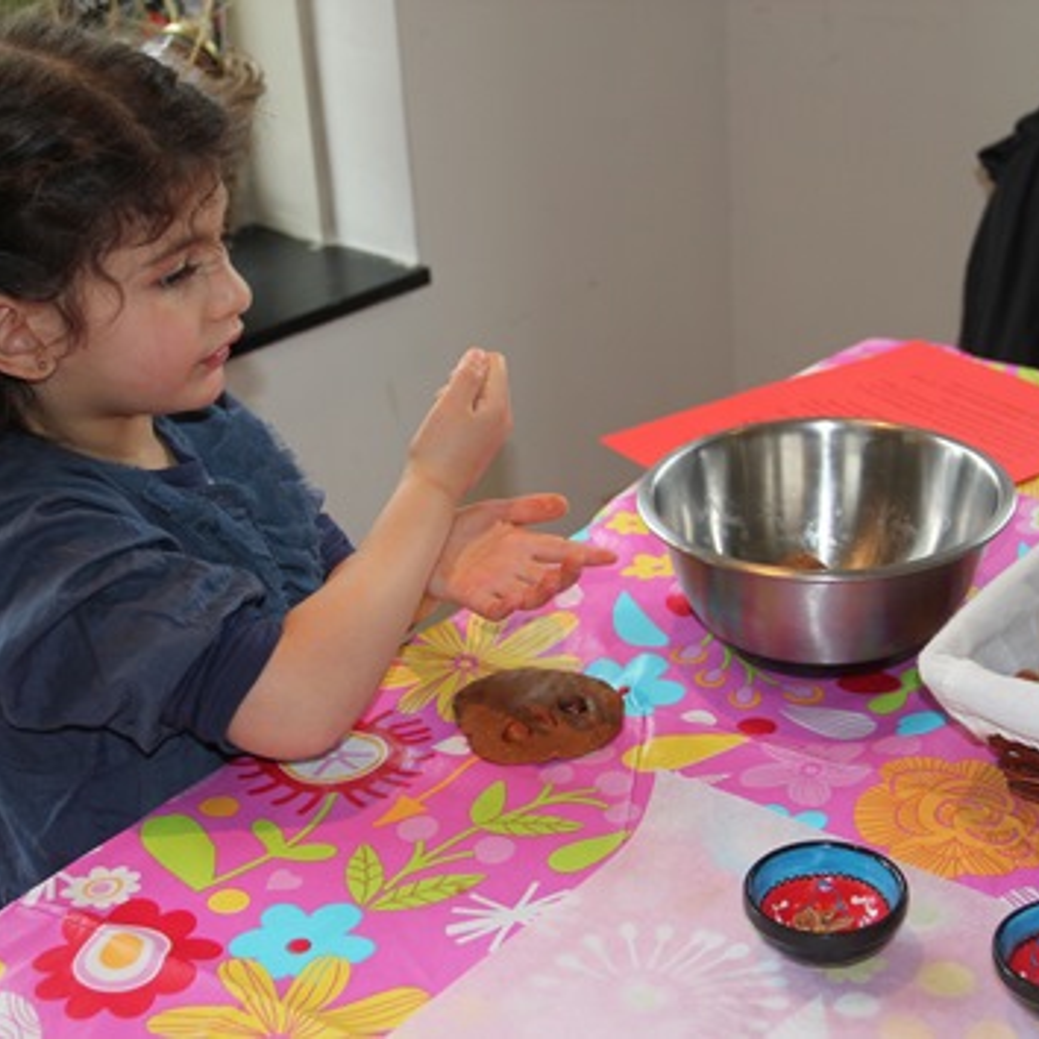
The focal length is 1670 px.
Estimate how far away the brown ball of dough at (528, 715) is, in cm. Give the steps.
Edge pixels: (452, 710), (626, 712)
Actual span ≈ 10.5 cm
Span in pixels = √((626 − 452)² + (712 − 710)²) = 174 px
Depth = focal length × actual span / span in pixels = 1670 × 10.5 / 174 = 100.8 cm
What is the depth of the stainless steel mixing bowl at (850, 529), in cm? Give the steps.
Edge pixels: (636, 505), (1014, 505)
Actual span ≈ 26.8 cm
Span in pixels = 1014 − 636 = 378 px
Depth = focal length × actual span / span in pixels = 1670 × 26.8 / 378 = 118.4 cm
